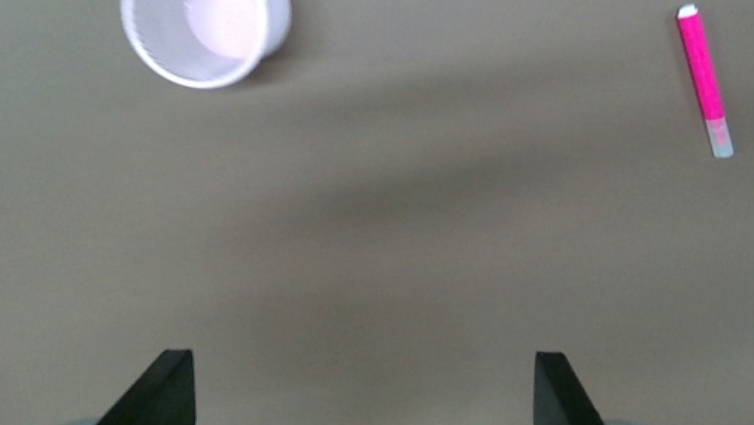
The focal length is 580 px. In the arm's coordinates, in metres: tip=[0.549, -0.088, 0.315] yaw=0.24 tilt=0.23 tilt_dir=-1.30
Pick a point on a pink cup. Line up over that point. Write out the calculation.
Pink cup: at (206, 14)
Where the gripper would land: (386, 100)
Gap right in the image ≈ -0.136 m
Gap up in the image ≈ 0.072 m
Image right, in the arm's axes = (cos(yaw), sin(yaw)) = (cos(0.24), sin(0.24)) = (0.971, 0.238)
Image up, in the arm's axes = (-sin(yaw), cos(yaw)) = (-0.238, 0.971)
Move = gap right * image right + gap up * image up = -0.136 * (0.971, 0.238) + 0.072 * (-0.238, 0.971) = (-0.149, 0.038) m
Target = tip + move = (0.549, -0.088) + (-0.149, 0.038) = (0.400, -0.050) m
Distance to move = sqrt((-0.149)^2 + 0.038^2) = 0.154 m
Lined up already (within 0.02 m)? 0.154 >= 0.02, so no
